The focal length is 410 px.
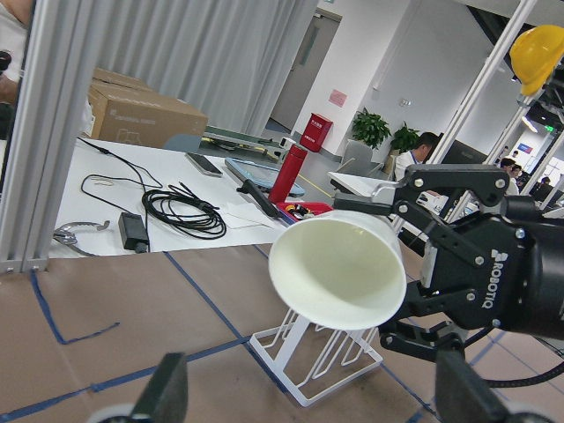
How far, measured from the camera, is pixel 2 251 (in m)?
0.52

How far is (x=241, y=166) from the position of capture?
5.233 ft

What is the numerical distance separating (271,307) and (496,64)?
1.05 m

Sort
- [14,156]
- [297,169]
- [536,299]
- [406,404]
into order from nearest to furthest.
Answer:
1. [536,299]
2. [14,156]
3. [406,404]
4. [297,169]

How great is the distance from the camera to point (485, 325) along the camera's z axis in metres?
0.28

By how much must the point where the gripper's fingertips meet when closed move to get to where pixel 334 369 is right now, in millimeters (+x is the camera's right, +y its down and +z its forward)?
(70, 200, 513)

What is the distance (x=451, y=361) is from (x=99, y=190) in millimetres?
1024

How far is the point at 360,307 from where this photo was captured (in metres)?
0.28

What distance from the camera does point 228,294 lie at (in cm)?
72.8

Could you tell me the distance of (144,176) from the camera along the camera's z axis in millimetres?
1199

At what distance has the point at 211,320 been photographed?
64.8 cm

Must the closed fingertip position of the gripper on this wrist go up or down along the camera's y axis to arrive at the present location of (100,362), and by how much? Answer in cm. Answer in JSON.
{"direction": "down", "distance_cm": 12.3}

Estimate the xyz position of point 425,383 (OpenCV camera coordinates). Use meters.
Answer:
(0.259, 0.314, 0.752)

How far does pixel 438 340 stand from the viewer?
292mm

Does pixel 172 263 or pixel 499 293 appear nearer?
pixel 499 293

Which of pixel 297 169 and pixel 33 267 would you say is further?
pixel 297 169

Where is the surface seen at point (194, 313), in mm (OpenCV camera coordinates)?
(-142, 158, 645)

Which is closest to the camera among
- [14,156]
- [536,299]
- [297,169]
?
[536,299]

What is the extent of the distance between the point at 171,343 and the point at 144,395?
488 mm

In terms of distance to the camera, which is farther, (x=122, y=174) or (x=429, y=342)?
(x=122, y=174)

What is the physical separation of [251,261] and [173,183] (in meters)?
0.50

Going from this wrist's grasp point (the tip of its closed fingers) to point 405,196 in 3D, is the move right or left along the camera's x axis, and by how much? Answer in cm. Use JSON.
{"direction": "right", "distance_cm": 6.7}

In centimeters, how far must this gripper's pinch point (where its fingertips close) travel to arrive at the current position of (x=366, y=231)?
12.9

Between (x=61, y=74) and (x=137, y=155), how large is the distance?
2.942 feet

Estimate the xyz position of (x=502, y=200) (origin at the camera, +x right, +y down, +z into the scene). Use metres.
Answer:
(0.143, -0.008, 0.268)

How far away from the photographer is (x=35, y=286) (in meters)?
0.55

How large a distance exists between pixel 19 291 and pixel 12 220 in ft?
0.32
